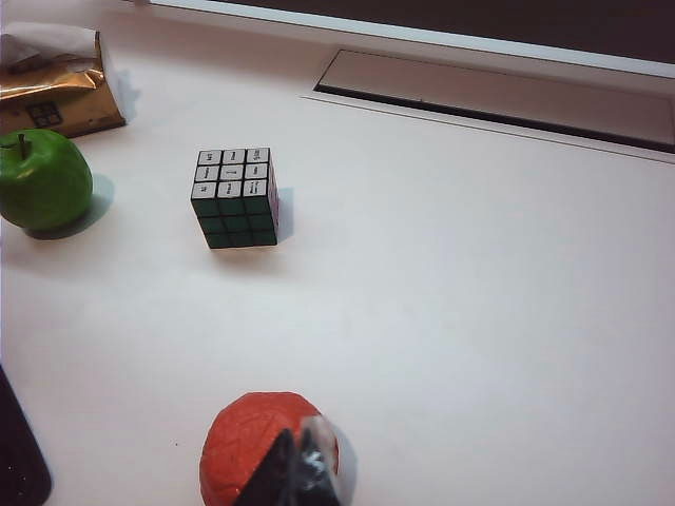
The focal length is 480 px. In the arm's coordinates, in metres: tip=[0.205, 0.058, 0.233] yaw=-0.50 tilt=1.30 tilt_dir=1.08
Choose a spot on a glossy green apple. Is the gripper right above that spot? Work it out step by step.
Glossy green apple: at (45, 176)
Where the gripper would land: below the image
Gap right in the image ≈ -0.233 m
Gap up in the image ≈ 0.252 m
Image right, in the arm's axes = (cos(yaw), sin(yaw)) = (cos(-0.50), sin(-0.50)) = (0.878, -0.479)
Image up, in the arm's axes = (-sin(yaw), cos(yaw)) = (0.479, 0.878)
Move = gap right × image right + gap up × image up = -0.233 × (0.878, -0.479) + 0.252 × (0.479, 0.878) = (-0.084, 0.333) m
Target = tip + move = (0.205, 0.058) + (-0.084, 0.333) = (0.121, 0.391) m
Length of the move = √((-0.084)² + 0.333²) = 0.343 m
Lined up (within 0.02 m)? 0.343 ≥ 0.02, so no
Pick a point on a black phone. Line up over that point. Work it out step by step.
Black phone: at (24, 474)
Where the gripper would land: below the image
Gap right in the image ≈ -0.187 m
Gap up in the image ≈ 0.052 m
Image right, in the arm's axes = (cos(yaw), sin(yaw)) = (cos(-0.50), sin(-0.50)) = (0.878, -0.479)
Image up, in the arm's axes = (-sin(yaw), cos(yaw)) = (0.479, 0.878)
Move = gap right × image right + gap up × image up = -0.187 × (0.878, -0.479) + 0.052 × (0.479, 0.878) = (-0.139, 0.135) m
Target = tip + move = (0.205, 0.058) + (-0.139, 0.135) = (0.066, 0.193) m
Length of the move = √((-0.139)² + 0.135²) = 0.194 m
Lined up to begin with (within 0.02 m)? 0.194 ≥ 0.02, so no
